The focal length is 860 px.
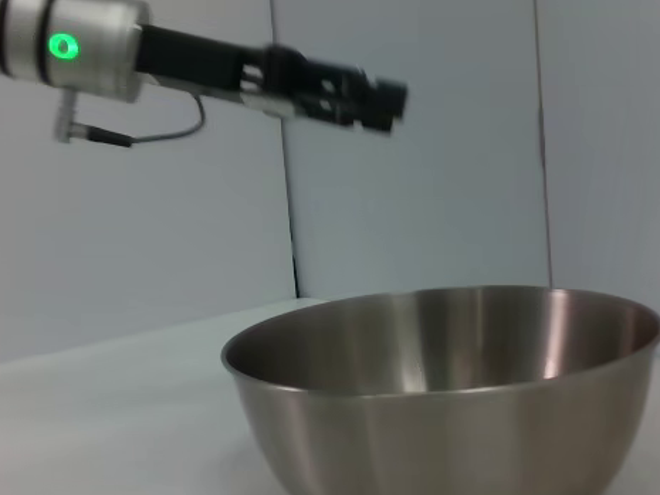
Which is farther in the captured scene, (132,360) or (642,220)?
(132,360)

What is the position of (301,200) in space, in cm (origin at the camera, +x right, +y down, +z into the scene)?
(-3.5, -5.7, 104.3)

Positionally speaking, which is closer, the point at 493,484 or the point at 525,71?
the point at 493,484

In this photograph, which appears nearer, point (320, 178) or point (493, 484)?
point (493, 484)

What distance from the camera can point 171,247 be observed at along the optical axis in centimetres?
96.7

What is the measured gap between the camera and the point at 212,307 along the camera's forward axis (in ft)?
3.289

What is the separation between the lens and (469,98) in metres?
0.792

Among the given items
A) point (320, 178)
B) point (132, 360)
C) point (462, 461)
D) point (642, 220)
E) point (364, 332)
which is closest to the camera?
point (462, 461)

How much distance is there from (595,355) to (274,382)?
17.2cm

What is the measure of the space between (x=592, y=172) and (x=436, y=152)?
182 millimetres

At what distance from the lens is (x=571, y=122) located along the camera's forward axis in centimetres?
70.3

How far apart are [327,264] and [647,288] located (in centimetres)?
43.0

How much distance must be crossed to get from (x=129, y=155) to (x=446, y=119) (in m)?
0.345

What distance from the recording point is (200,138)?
0.980m

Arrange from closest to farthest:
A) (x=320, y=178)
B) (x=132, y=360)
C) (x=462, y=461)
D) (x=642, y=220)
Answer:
(x=462, y=461) < (x=642, y=220) < (x=132, y=360) < (x=320, y=178)

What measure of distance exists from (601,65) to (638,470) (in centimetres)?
33.0

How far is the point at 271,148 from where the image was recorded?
1.035m

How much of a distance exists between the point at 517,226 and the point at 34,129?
0.486 meters

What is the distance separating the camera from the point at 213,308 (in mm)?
1004

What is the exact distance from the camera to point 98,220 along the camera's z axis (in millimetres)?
916

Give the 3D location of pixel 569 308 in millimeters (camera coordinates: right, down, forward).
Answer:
(134, 34, 482)

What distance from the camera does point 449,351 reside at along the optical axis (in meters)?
0.524

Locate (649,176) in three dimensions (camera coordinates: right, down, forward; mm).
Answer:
(239, -53, 653)
